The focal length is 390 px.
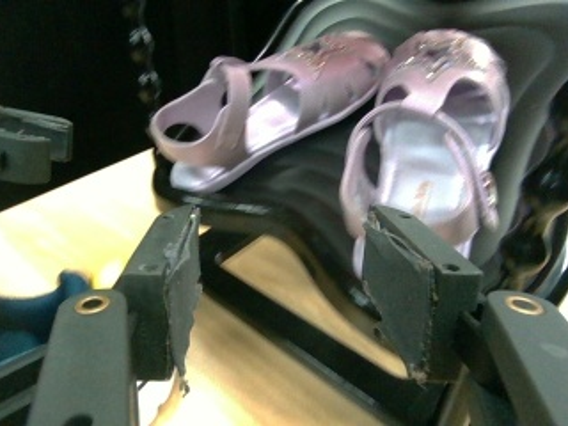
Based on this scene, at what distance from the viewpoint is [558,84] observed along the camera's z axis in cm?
24.4

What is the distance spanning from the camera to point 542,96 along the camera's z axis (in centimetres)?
24.3

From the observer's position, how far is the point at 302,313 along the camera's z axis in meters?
0.321

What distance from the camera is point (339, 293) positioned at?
20.1cm

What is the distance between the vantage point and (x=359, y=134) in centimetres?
19.3

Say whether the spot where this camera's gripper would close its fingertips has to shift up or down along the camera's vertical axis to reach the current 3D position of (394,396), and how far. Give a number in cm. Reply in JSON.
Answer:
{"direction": "down", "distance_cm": 11.0}

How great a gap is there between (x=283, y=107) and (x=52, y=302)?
0.678 ft

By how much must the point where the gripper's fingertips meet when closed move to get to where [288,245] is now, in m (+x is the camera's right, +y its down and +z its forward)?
(0.004, 0.014, 0.124)

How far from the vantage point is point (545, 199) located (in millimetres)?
137

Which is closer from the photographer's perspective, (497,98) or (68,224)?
(497,98)

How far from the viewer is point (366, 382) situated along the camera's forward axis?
0.258 metres

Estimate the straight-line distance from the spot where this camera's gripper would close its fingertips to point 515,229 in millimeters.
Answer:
96

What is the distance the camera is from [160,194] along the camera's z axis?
0.288m

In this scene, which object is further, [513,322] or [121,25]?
[121,25]

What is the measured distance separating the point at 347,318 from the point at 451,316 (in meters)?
0.131

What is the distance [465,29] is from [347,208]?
0.681ft

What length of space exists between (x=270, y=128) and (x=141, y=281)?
0.742ft

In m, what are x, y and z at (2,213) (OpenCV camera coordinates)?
(-0.348, 0.001, 0.445)

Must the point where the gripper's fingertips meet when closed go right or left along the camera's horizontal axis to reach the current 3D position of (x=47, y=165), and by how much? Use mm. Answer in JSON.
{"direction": "left", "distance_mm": 119}

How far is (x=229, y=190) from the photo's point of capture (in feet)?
0.891

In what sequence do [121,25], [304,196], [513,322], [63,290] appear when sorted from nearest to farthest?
[513,322], [63,290], [304,196], [121,25]

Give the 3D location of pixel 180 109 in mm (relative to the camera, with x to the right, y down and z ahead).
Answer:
(-74, -74, 267)

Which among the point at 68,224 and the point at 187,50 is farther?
the point at 187,50

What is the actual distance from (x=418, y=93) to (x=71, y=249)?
0.361 meters

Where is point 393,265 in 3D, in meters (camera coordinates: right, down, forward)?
(0.024, 0.011, 0.087)

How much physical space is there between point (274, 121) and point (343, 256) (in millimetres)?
123

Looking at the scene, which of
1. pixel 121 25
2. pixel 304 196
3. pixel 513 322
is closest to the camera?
pixel 513 322
